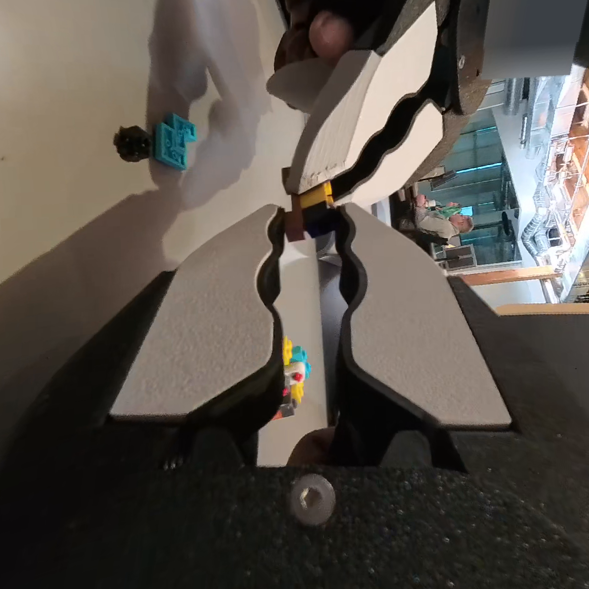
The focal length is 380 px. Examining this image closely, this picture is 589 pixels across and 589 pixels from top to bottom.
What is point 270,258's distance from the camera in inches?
4.01

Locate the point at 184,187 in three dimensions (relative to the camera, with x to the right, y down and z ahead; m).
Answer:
(-0.050, -0.051, 0.171)

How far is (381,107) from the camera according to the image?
0.132 m

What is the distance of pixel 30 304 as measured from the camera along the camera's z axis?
4.29 inches

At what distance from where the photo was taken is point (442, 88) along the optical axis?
166 millimetres

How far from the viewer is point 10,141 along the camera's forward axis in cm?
10.4

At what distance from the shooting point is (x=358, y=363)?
75mm

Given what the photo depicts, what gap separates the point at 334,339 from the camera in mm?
352

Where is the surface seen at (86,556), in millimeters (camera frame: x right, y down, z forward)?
(-24, 29, 51)

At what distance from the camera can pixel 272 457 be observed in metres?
0.229

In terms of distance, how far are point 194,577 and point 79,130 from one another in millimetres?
128

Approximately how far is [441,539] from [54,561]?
0.149 ft

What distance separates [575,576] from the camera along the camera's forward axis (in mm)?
49

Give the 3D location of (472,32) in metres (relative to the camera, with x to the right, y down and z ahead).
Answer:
(0.081, -0.119, 0.151)
